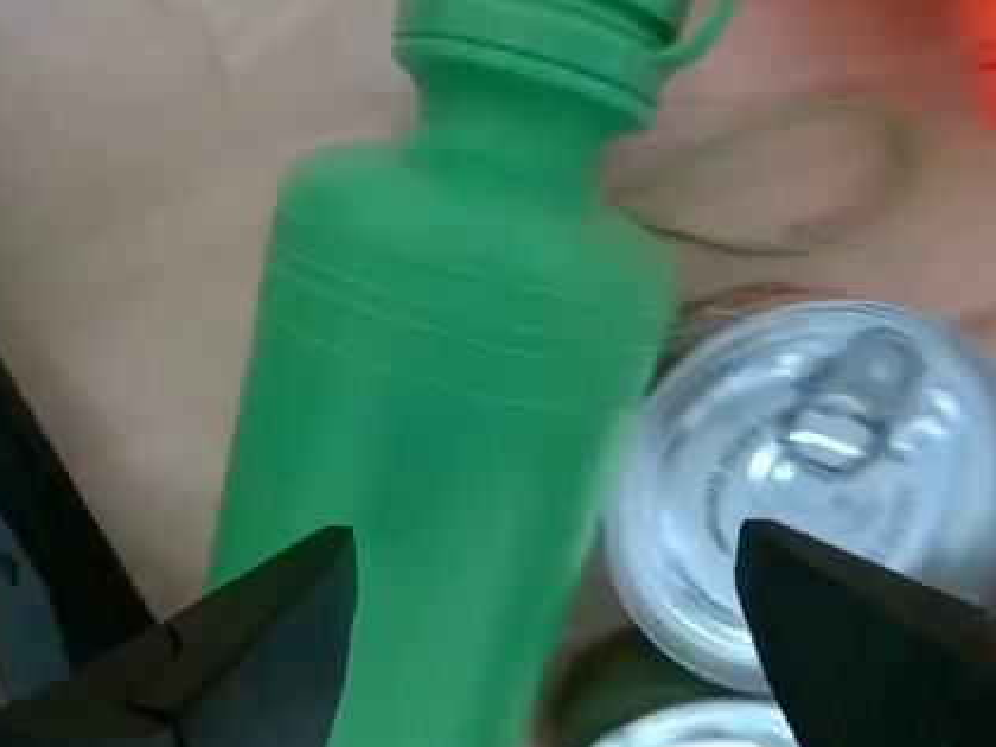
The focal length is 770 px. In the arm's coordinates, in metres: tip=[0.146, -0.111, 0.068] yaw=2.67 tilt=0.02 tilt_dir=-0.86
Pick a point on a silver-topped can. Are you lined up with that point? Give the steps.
Silver-topped can: at (824, 482)
Going straight down, the gripper lands at: (537, 491)
Error right in the picture ≈ 0.061 m
Error up in the picture ≈ -0.012 m
Picture right, in the arm's axes = (cos(yaw), sin(yaw)) = (cos(2.67), sin(2.67)) = (-0.891, 0.454)
Picture up, in the arm's axes = (-sin(yaw), cos(yaw)) = (-0.454, -0.891)
Move = error right · picture right + error up · picture up = 0.061 · (-0.891, 0.454) + (-0.012) · (-0.454, -0.891) = (-0.049, 0.038) m
Target = tip + move = (0.146, -0.111) + (-0.049, 0.038) = (0.097, -0.073) m
Distance to move = √((-0.049)² + 0.038²) = 0.062 m
Lined up (within 0.02 m)? 0.062 ≥ 0.02, so no
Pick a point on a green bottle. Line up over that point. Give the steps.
Green bottle: at (447, 430)
Going straight down, the gripper lands at: (537, 491)
Error right in the picture ≈ -0.015 m
Error up in the picture ≈ 0.012 m
Picture right, in the arm's axes = (cos(yaw), sin(yaw)) = (cos(2.67), sin(2.67)) = (-0.891, 0.454)
Picture up, in the arm's axes = (-sin(yaw), cos(yaw)) = (-0.454, -0.891)
Move = error right · picture right + error up · picture up = -0.015 · (-0.891, 0.454) + 0.012 · (-0.454, -0.891) = (0.008, -0.018) m
Target = tip + move = (0.146, -0.111) + (0.008, -0.018) = (0.154, -0.129) m
Distance to move = √(0.008² + (-0.018)²) = 0.01970 m
Already lined up (within 0.02 m)? 0.01970 < 0.02, so yes
